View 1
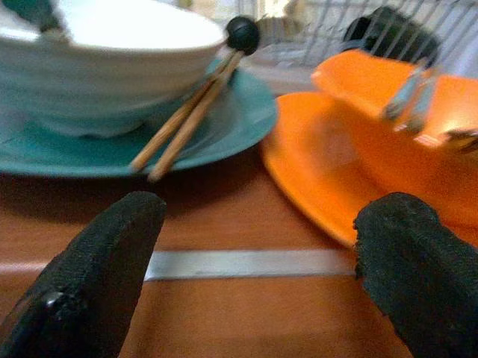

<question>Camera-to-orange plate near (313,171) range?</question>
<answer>About 6.9 inches from the camera.</answer>
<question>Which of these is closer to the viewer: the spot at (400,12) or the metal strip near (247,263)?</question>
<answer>The metal strip near (247,263) is nearer the lens.</answer>
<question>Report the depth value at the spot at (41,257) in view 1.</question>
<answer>Its depth is about 4.3 inches.</answer>
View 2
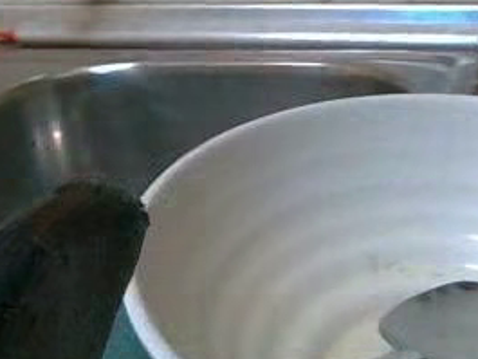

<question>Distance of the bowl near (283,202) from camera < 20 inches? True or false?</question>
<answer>true</answer>
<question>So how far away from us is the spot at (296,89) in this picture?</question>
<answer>The spot at (296,89) sits about 21.1 inches away.</answer>
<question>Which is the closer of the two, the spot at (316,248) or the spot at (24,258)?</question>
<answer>Looks like the spot at (24,258).</answer>
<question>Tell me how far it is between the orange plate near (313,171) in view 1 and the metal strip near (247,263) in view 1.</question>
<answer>The distance is about 3.1 inches.</answer>
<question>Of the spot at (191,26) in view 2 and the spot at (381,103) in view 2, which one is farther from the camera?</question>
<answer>It would be the spot at (191,26) in view 2.</answer>
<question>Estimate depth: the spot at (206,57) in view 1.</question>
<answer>The camera is 5.9 inches from the spot at (206,57) in view 1.</answer>
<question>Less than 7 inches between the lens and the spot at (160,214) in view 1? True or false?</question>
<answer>true</answer>
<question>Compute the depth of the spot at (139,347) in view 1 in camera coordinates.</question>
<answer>About 3.7 inches from the camera.</answer>
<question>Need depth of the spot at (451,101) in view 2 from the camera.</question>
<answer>Around 9.6 inches.</answer>
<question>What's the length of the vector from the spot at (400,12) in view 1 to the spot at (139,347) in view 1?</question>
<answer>Approximately 19.1 inches.</answer>
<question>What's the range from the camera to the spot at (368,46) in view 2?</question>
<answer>That's 21.7 inches.</answer>
